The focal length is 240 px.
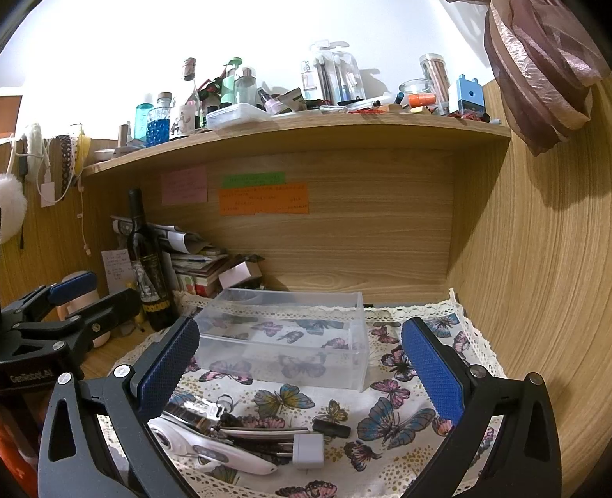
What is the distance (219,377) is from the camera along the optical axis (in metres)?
0.298

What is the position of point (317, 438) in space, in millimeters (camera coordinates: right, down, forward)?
(13, 181, 178)

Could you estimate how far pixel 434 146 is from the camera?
1.202 ft

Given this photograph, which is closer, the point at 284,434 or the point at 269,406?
the point at 284,434

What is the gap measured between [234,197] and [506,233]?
0.521 metres

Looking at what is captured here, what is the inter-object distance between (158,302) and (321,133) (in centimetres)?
41.4

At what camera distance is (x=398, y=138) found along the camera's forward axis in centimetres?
31.8

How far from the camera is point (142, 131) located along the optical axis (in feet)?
1.251

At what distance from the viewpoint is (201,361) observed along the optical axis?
0.308m

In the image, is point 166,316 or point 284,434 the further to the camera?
point 166,316

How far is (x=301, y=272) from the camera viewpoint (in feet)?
1.753

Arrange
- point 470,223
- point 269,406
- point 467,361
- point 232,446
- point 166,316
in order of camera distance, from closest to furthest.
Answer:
point 232,446 < point 269,406 < point 467,361 < point 470,223 < point 166,316

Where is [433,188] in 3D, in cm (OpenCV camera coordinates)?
(26.5, -12.5, 43.8)

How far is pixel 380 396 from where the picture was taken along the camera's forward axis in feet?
0.850

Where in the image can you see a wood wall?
[540,287]

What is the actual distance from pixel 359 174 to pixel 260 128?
0.256 meters

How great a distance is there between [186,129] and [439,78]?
0.457 m

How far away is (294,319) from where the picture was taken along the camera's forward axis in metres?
0.459
